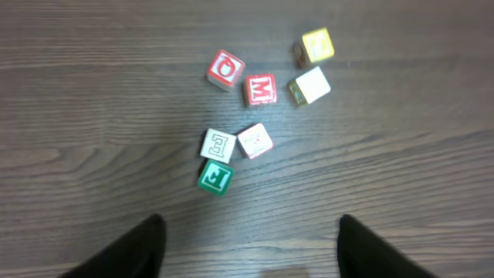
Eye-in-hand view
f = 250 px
[INFO] the green block at (214,178) left/right from fingers (millimeters; positive means right): -33
[INFO] the green block at (214,178) along-axis distance ahead of gripper (millimeters): 142
